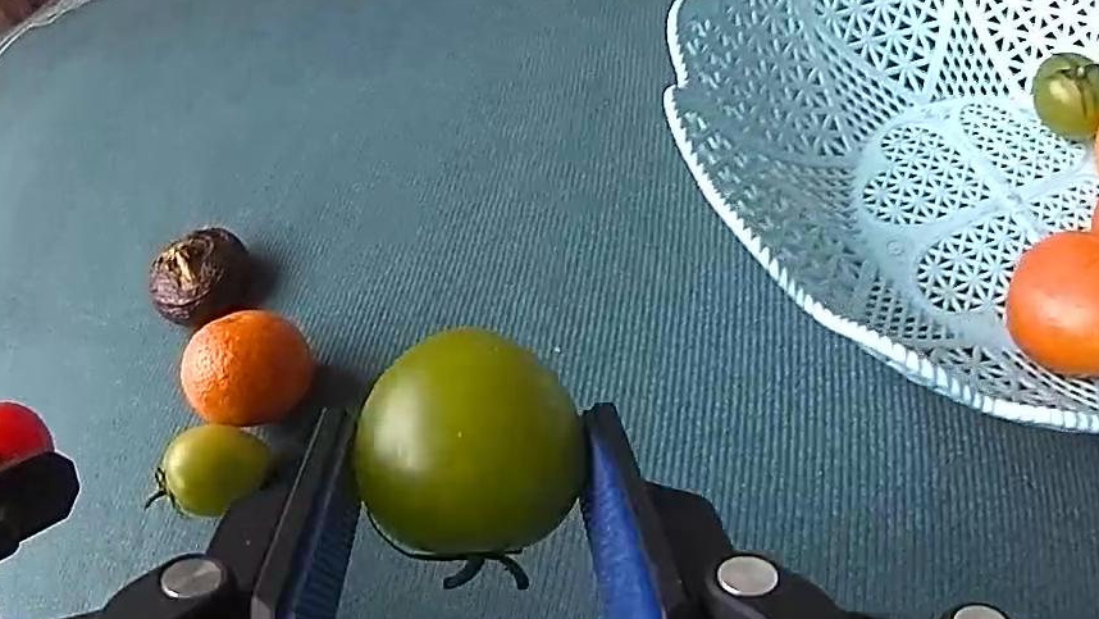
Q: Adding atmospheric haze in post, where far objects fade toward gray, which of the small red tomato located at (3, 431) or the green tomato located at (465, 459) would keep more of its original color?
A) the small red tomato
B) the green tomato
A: B
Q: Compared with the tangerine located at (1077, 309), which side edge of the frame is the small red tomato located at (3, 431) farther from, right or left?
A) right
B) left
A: A
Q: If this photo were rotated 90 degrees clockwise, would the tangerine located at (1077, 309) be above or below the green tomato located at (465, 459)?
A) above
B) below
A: B
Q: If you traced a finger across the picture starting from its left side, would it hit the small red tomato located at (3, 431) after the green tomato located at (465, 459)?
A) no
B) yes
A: A
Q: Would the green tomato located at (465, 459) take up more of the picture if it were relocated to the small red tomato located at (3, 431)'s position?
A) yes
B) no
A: B
